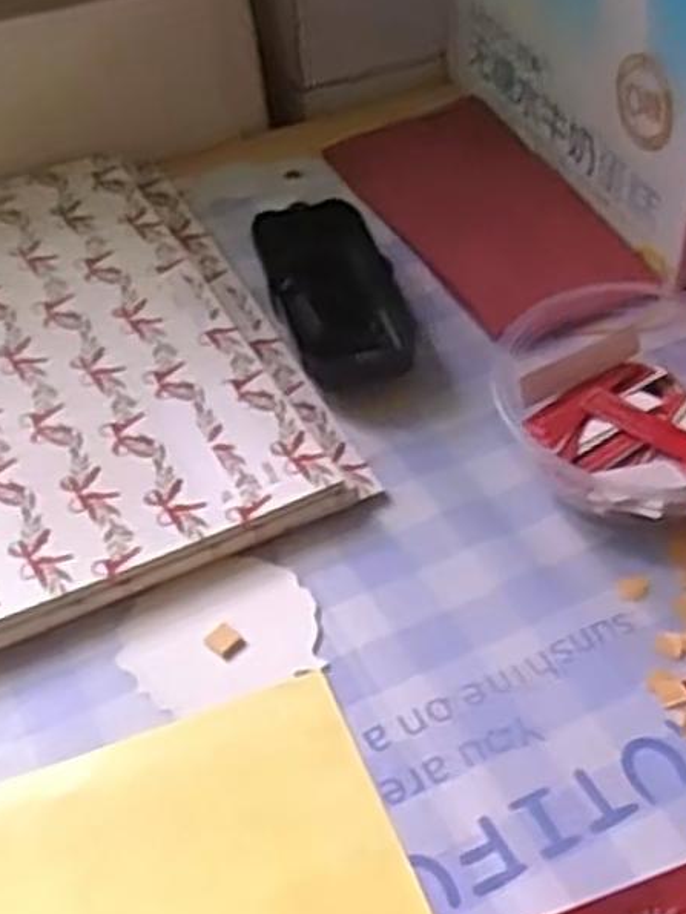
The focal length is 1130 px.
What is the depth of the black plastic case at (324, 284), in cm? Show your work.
Opposite edges: (294, 203), (376, 383)
True span ≈ 8.8 cm
Span in the image = √((376 - 294)² + (383 - 203)²) = 198 px
Depth = focal length × true span / span in the image = 1130 × 8.8 / 198 = 50.2 cm
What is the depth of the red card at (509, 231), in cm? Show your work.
Opposite edges: (324, 151), (653, 278)
True span ≈ 17.5 cm
Span in the image = √((653 - 324)² + (278 - 151)²) = 353 px
Depth = focal length × true span / span in the image = 1130 × 17.5 / 353 = 56.0 cm
